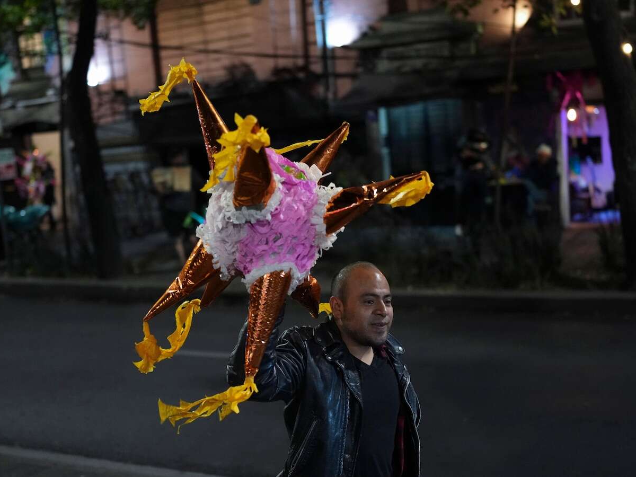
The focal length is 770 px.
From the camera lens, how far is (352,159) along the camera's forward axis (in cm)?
1717

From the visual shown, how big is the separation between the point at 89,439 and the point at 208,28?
15.8m

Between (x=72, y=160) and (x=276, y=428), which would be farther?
(x=72, y=160)

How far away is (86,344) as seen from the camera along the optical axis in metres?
9.13

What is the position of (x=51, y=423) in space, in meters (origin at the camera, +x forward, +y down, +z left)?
(6.37, 1.54, 2.22)

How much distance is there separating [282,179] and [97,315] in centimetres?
930

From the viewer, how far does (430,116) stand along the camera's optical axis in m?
16.4

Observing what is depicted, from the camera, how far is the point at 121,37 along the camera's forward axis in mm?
21184

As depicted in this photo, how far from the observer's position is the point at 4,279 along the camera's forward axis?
550 inches

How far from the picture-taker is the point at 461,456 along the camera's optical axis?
17.0ft

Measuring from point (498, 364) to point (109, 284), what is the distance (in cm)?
751

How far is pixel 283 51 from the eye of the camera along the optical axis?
19.2 meters

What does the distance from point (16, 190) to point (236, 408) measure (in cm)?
1986

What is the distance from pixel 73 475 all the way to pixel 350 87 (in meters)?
13.8

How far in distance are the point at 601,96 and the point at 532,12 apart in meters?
2.13

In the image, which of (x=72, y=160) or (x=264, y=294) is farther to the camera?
(x=72, y=160)

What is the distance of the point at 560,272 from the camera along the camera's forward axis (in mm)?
10205

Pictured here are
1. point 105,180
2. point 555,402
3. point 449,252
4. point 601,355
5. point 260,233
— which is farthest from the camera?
point 105,180

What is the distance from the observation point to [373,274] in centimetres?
270

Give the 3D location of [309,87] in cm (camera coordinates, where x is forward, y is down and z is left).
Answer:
(1800, -356, 21)

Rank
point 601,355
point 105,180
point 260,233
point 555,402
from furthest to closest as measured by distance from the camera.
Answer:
point 105,180
point 601,355
point 555,402
point 260,233

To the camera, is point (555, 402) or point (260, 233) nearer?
point (260, 233)

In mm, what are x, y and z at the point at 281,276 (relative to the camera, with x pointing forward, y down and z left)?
(2428, 122, 117)
